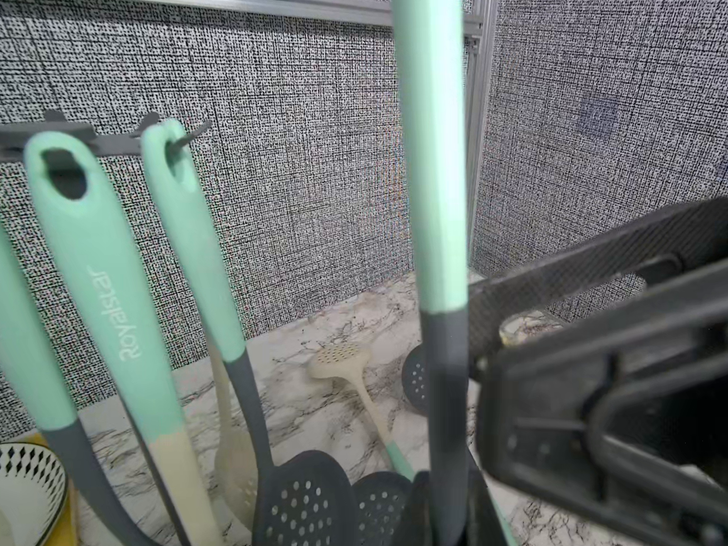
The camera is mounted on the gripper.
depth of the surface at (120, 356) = 16 cm
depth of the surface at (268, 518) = 26 cm
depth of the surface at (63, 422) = 17 cm
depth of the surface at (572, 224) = 66 cm
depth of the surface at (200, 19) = 52 cm
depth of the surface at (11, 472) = 50 cm
